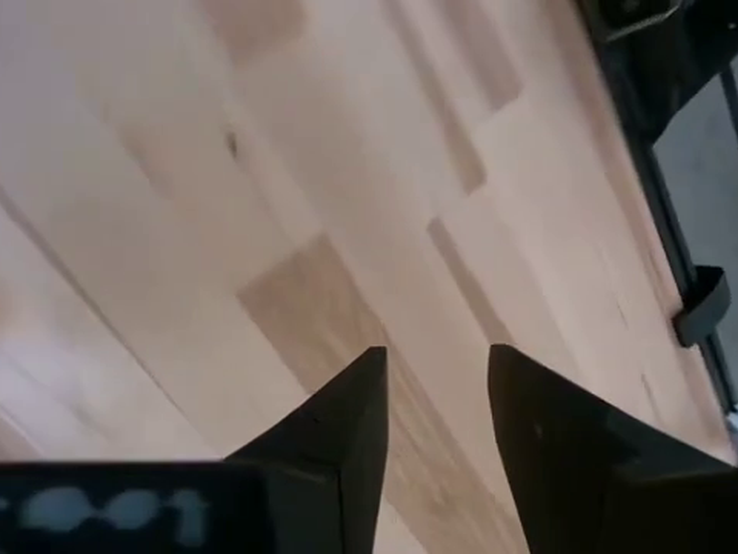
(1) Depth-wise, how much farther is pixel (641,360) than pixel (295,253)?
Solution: 0.098 metres
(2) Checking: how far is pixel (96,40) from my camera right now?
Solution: 0.179 metres
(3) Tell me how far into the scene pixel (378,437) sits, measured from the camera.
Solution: 0.086 metres
